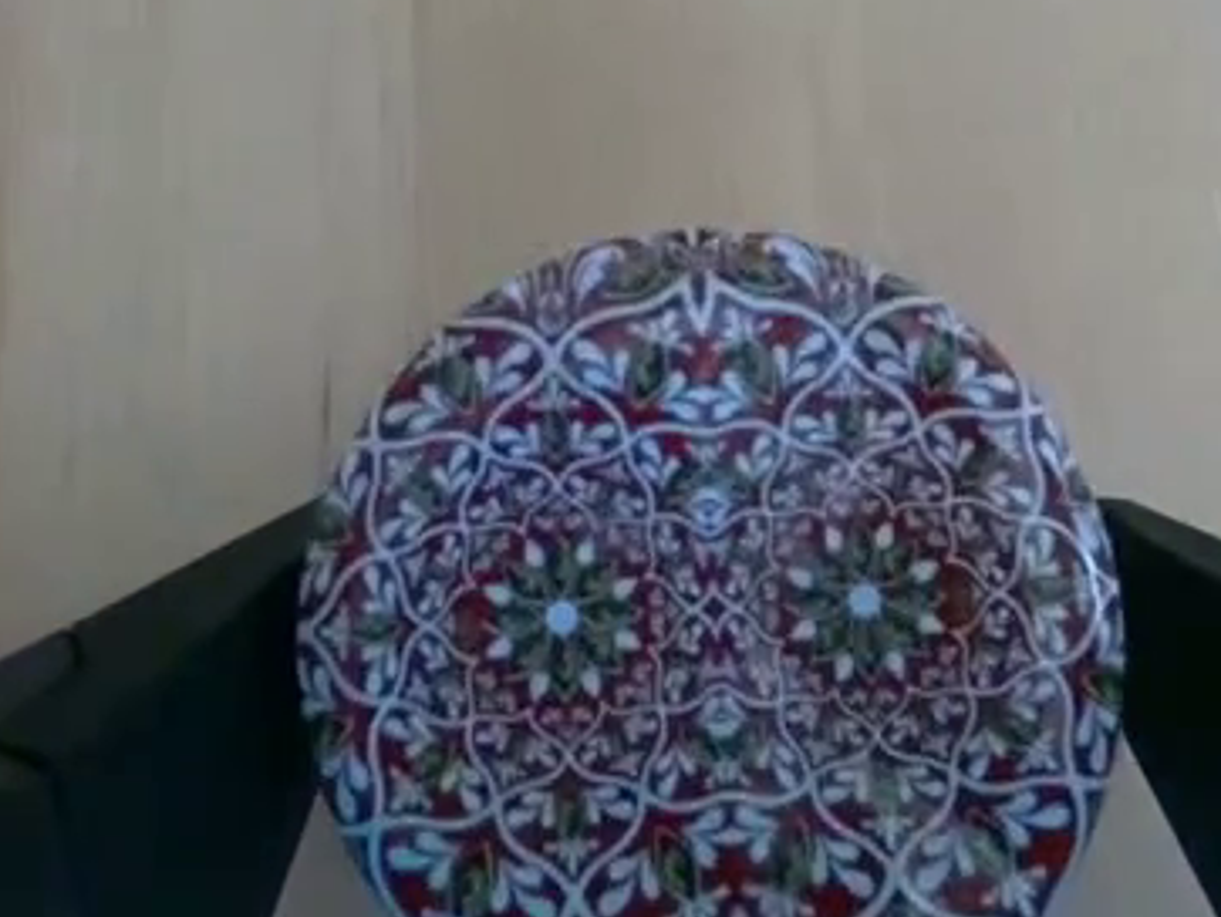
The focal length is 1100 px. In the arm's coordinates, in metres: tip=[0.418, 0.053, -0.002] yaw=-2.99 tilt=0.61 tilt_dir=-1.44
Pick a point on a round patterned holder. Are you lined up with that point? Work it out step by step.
Round patterned holder: at (710, 598)
Going straight down, the gripper lands at: (739, 544)
Offset right in the picture: about -0.005 m
Offset up in the picture: about -0.006 m
Picture right, in the arm's axes = (cos(yaw), sin(yaw)) = (cos(-2.99), sin(-2.99)) = (-0.989, -0.151)
Picture up, in the arm's axes = (-sin(yaw), cos(yaw)) = (0.151, -0.989)
Move = offset right * picture right + offset up * picture up = -0.005 * (-0.989, -0.151) + (-0.006) * (0.151, -0.989) = (0.004, 0.007) m
Target = tip + move = (0.418, 0.053) + (0.004, 0.007) = (0.422, 0.060) m
Length of the move = sqrt(0.004^2 + 0.007^2) = 0.008 m
Lined up (within 0.02 m)? 0.008 < 0.02, so yes
